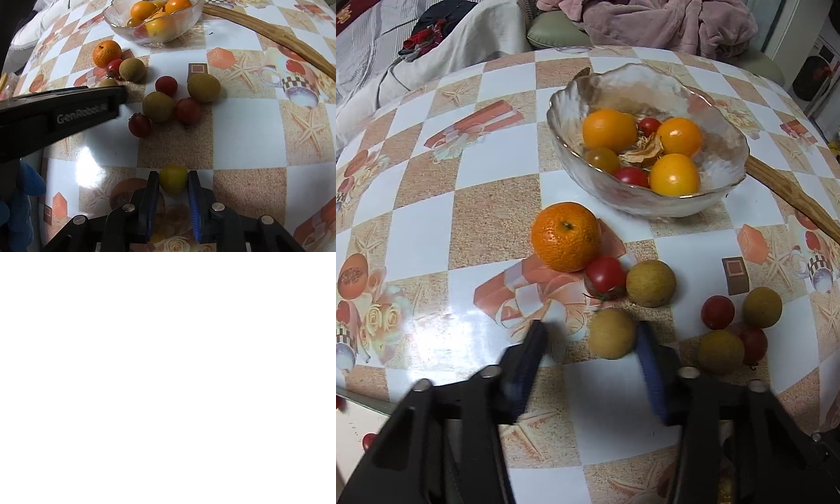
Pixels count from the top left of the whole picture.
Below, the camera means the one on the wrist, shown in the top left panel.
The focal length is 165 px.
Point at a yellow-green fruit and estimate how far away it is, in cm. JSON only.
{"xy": [173, 179], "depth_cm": 11.6}
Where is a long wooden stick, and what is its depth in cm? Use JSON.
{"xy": [297, 41], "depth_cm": 13.3}
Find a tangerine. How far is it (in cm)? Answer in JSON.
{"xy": [107, 53], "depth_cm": 16.0}
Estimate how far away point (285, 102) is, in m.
0.128
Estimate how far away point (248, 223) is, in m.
0.066
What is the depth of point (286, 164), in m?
0.114
